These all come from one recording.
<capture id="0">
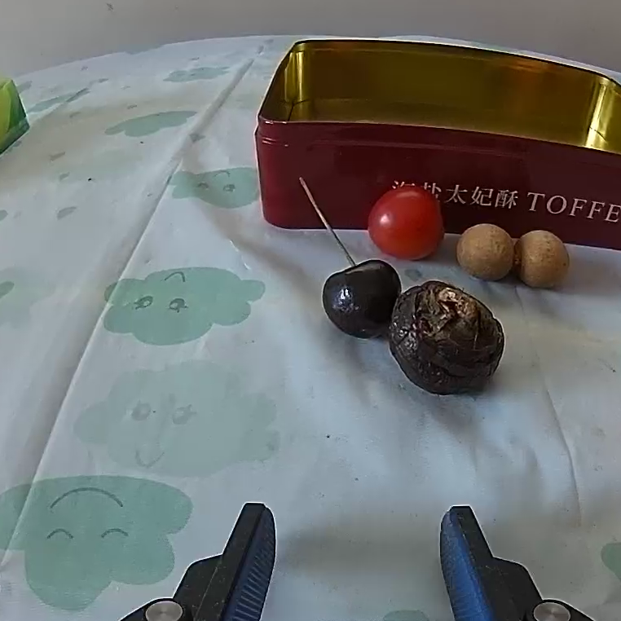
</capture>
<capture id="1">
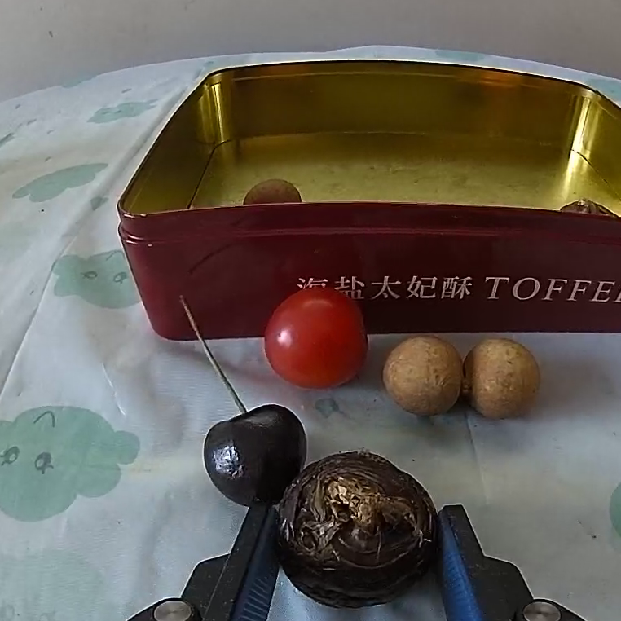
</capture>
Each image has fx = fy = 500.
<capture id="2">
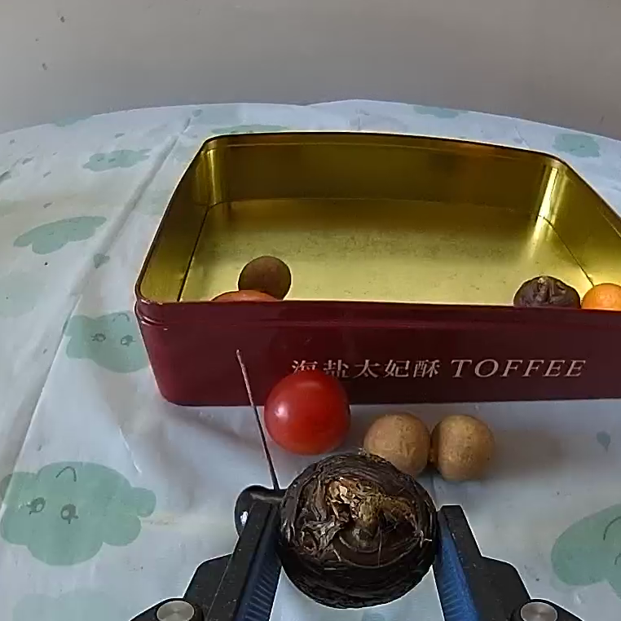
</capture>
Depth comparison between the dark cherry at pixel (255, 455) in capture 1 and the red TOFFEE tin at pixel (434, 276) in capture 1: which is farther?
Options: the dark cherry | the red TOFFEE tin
the red TOFFEE tin
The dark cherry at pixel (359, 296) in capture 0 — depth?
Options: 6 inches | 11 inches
6 inches
